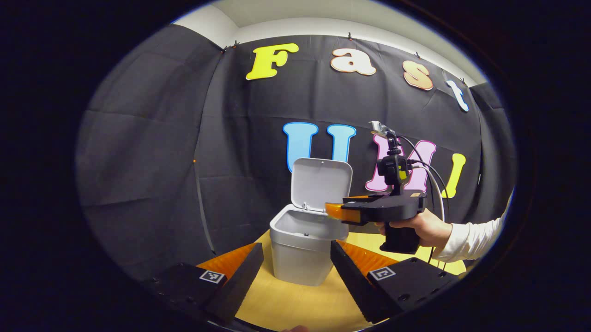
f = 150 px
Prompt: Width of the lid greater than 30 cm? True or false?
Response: false

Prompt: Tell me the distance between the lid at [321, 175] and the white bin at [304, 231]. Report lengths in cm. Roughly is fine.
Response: 28

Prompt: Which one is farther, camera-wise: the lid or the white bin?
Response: white bin

